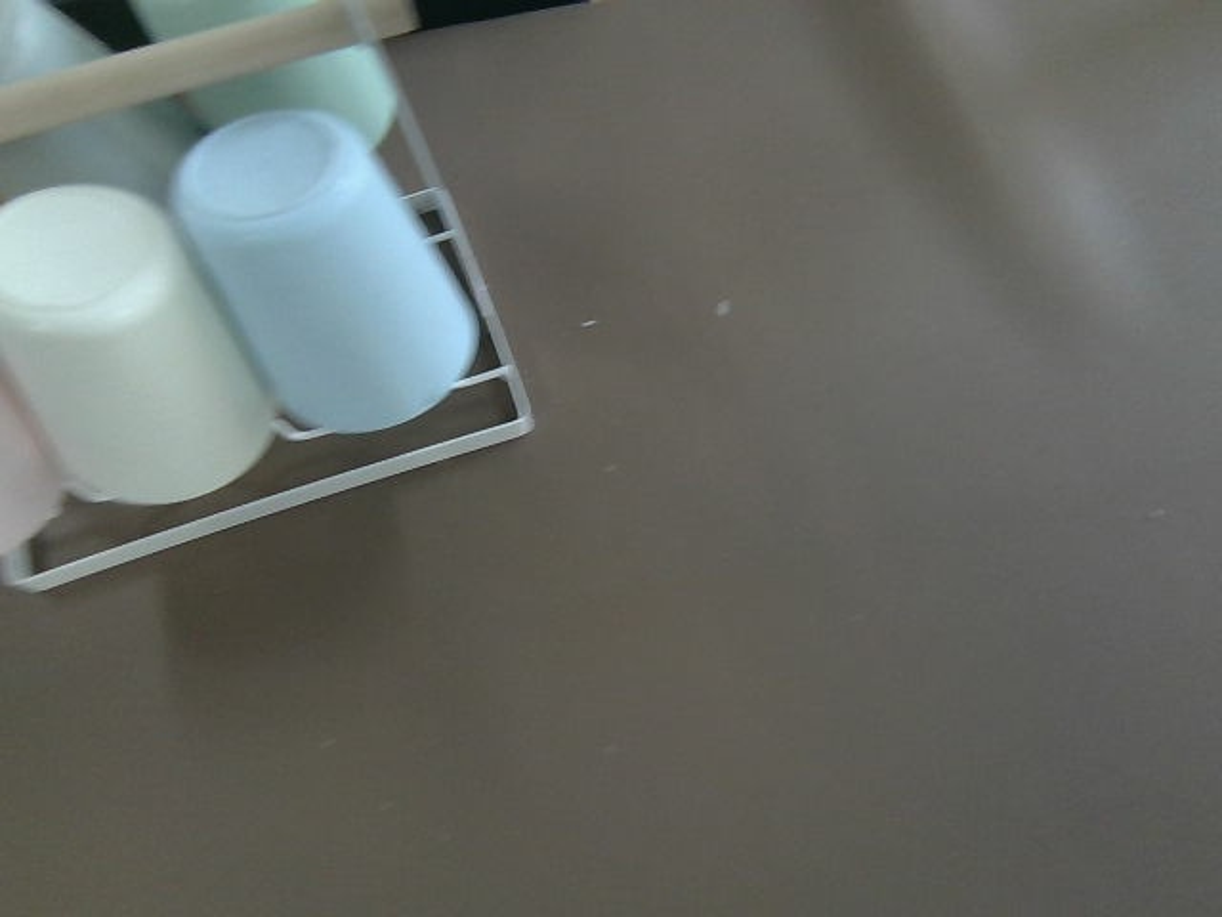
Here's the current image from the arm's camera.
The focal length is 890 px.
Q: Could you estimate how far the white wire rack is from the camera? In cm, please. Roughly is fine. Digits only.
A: 38
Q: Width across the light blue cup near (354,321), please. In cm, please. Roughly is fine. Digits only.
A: 6
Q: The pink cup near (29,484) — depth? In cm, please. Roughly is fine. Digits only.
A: 30
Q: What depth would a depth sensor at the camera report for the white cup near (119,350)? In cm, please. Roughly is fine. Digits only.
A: 25
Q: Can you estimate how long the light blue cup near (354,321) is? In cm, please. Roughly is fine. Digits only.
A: 10
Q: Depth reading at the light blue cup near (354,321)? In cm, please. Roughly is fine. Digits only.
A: 27
